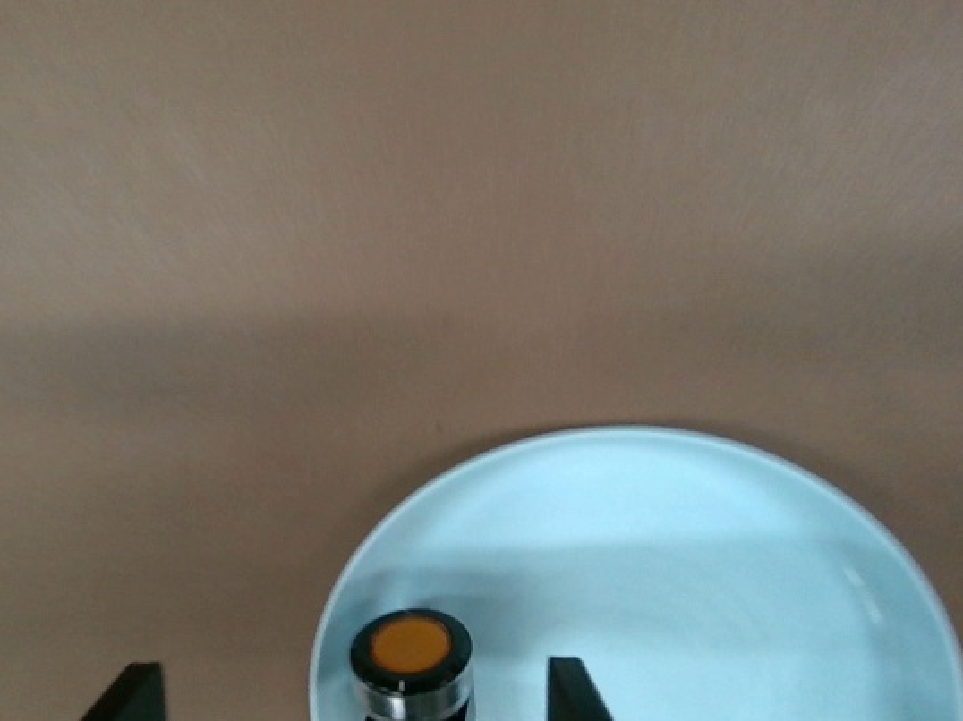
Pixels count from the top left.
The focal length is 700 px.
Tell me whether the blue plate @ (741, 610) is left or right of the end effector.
right
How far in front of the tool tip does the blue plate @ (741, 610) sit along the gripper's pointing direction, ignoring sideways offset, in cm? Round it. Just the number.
4
